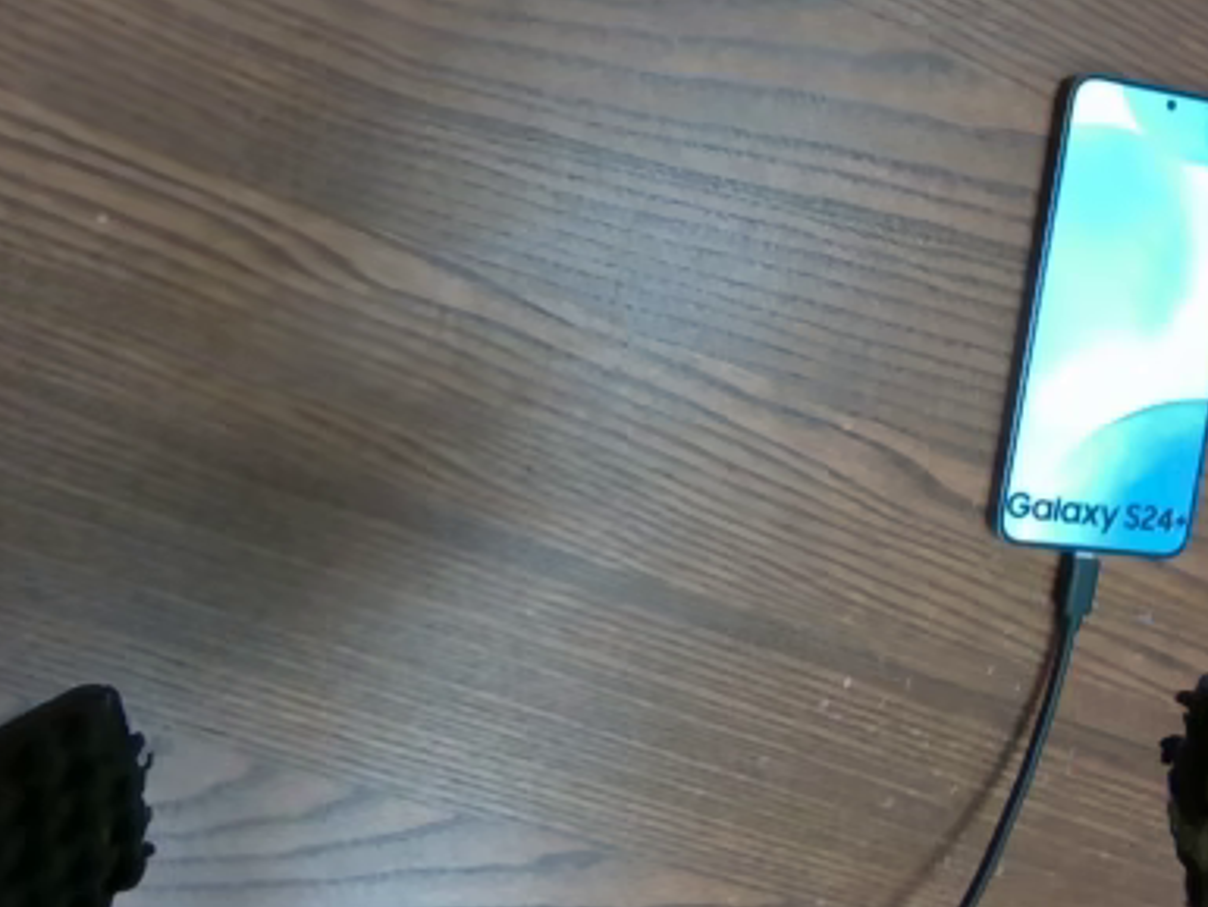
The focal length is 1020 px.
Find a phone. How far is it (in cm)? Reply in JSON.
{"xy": [1162, 145], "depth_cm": 33.7}
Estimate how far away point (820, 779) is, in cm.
34.8
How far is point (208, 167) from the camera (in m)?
0.288
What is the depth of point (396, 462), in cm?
30.8
